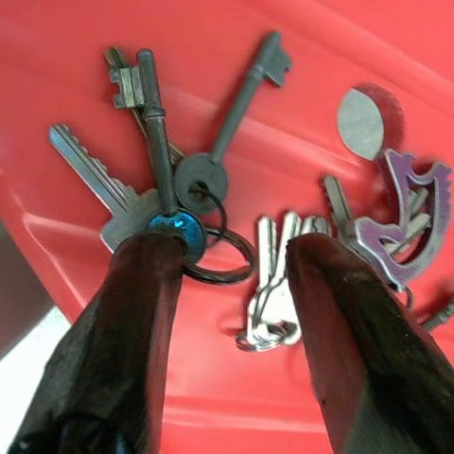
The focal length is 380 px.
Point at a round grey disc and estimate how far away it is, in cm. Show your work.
Position in the image: (196, 170)
Endpoints: (197, 153), (205, 212)
Apparent size = √((205 − 197)² + (212 − 153)²) = 60 px
Actual size ≈ 1.8 cm
Distance from the camera = focal length × actual size / apparent size = 380 × 1.8 / 60 = 11.4 cm
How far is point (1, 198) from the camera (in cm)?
10.5
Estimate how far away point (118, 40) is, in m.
0.106
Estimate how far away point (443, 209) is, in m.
0.149
